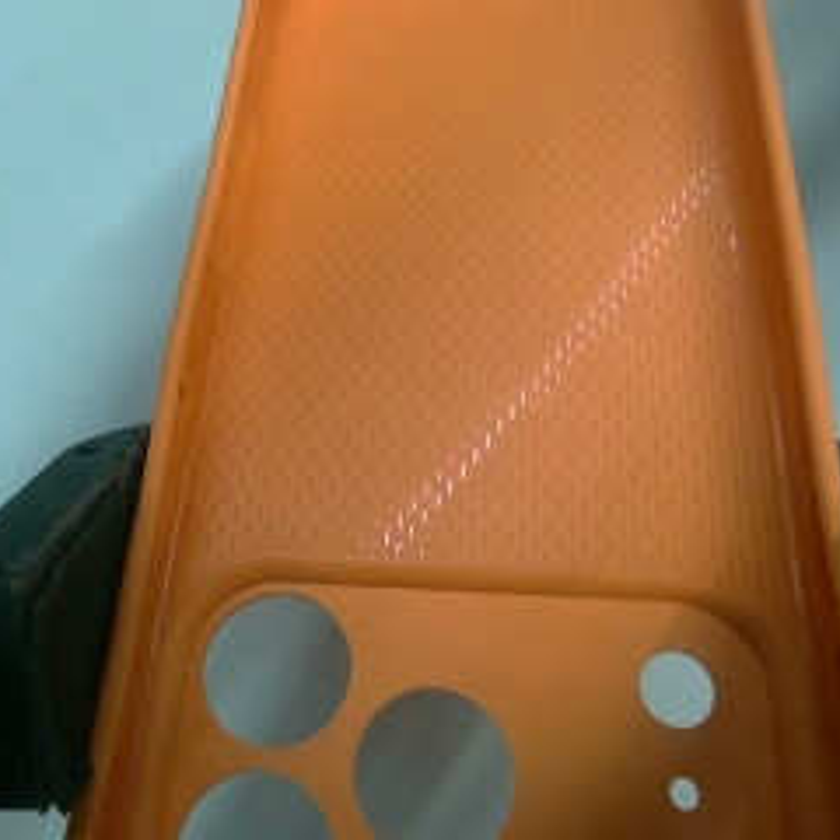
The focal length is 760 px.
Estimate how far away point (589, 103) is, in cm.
10.1
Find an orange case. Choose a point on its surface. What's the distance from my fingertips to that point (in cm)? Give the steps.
Where the fingertips would meet: pixel (453, 470), depth ≈ 11.4 cm
Orange case: pixel (495, 439), depth ≈ 8.4 cm
Forward = object depth - fingertip depth = 8.4 - 11.4 = -3.0 cm
Right of the fingertips ≈ 0.2 cm
Down from the fingertips ≈ -0.5 cm
Total distance = √(forward² + right² + down²) = √((-3.0)² + 0.2² + (-0.5)²) = 3.0 cm
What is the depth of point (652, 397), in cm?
8.4
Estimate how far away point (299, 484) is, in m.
0.083
